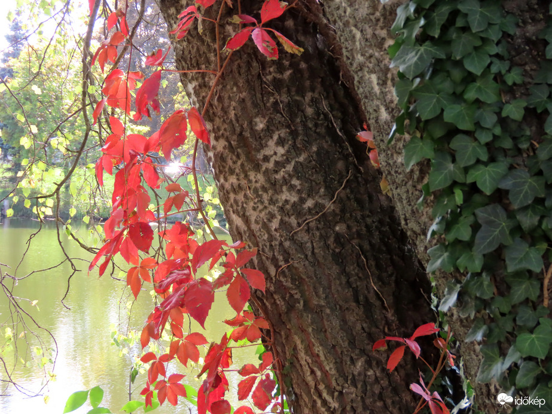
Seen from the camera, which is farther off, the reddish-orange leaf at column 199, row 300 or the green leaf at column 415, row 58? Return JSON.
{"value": "reddish-orange leaf"}
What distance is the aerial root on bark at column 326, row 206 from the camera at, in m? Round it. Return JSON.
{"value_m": 1.10}
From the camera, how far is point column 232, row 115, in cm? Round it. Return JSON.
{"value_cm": 113}
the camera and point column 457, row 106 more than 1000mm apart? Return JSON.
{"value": false}
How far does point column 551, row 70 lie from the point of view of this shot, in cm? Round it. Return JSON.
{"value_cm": 80}
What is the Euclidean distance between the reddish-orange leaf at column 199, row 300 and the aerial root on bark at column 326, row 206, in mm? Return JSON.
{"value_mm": 257}
